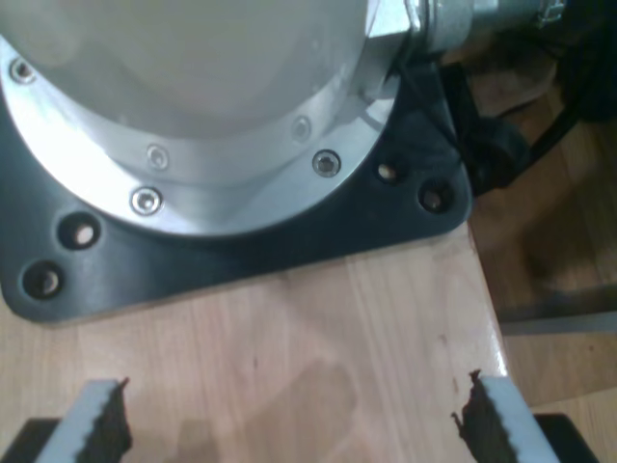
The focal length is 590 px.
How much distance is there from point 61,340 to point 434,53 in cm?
13.4

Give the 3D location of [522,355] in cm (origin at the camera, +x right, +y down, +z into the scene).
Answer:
(34.1, 19.2, 95.2)

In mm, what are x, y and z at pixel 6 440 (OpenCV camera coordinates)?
(-89, 60, 173)

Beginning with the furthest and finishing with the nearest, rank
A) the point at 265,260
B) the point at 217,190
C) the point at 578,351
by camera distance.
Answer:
the point at 578,351
the point at 265,260
the point at 217,190

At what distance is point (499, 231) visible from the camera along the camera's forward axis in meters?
1.005

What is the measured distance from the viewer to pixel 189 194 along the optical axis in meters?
0.144

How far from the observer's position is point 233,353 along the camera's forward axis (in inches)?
7.19

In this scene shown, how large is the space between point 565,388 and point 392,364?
2.874 feet

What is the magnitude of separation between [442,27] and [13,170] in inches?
5.21

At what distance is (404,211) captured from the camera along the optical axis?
0.625ft

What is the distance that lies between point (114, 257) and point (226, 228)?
0.040m

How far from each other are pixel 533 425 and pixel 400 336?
8.2 cm

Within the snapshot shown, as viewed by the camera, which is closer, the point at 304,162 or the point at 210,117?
the point at 210,117

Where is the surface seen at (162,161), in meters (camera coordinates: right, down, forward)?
(-0.030, -0.015, 0.120)

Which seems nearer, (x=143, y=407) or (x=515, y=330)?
(x=143, y=407)

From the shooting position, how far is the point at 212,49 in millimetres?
77

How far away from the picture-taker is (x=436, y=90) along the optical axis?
196 mm

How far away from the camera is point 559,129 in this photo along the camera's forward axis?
0.338 meters

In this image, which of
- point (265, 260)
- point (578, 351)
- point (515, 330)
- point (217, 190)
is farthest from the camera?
point (578, 351)

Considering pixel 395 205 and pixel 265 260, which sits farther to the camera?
pixel 395 205

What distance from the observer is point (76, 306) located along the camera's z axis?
0.583ft

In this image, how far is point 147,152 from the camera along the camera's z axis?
11.6 cm

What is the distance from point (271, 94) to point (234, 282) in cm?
10.1
